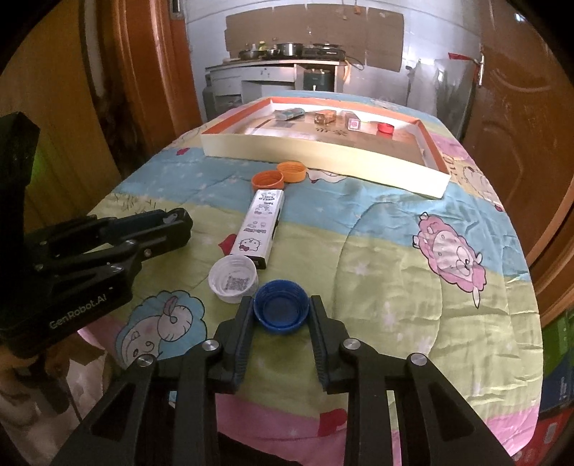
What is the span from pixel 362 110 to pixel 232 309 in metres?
0.395

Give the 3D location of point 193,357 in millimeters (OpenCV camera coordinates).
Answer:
(-30, 38, 64)

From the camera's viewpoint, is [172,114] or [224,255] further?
[172,114]

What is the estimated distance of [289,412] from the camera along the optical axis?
0.088 metres

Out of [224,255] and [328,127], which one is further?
[328,127]

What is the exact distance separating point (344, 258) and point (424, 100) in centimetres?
150.8

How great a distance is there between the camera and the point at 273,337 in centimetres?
11.6

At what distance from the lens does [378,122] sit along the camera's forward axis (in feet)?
1.101

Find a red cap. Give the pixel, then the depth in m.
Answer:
(385, 127), 0.302 m

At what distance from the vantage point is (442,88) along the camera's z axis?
1.037m

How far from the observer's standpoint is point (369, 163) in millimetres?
198

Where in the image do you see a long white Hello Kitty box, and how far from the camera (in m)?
[260,223], 0.163 m

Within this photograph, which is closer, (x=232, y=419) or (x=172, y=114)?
(x=232, y=419)

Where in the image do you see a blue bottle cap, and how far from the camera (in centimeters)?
[282, 310], 11.5 centimeters

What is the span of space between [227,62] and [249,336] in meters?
2.272

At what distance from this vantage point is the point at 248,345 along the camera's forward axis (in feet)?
0.281

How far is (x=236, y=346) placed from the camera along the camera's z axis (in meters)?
0.074

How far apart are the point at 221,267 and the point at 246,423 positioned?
9.6 cm

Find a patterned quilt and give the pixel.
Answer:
(377,251)

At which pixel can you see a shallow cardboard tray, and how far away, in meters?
[323,156], 0.214 meters

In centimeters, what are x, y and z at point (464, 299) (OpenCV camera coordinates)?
(13.4, 4.0, 11.9)

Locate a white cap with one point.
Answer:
(233, 279)

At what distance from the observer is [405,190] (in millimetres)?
198
